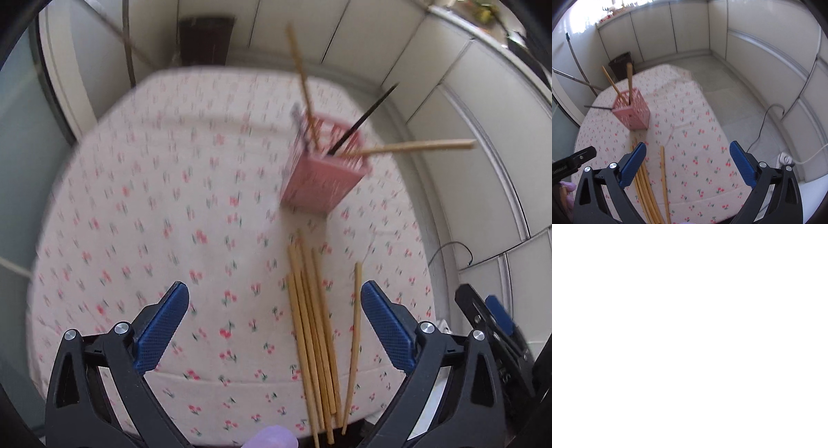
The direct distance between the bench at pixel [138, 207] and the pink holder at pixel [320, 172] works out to 0.222m.
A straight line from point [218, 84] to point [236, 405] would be 0.524m long.
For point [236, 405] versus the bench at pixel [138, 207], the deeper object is the bench at pixel [138, 207].
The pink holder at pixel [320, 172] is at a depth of 0.198m.
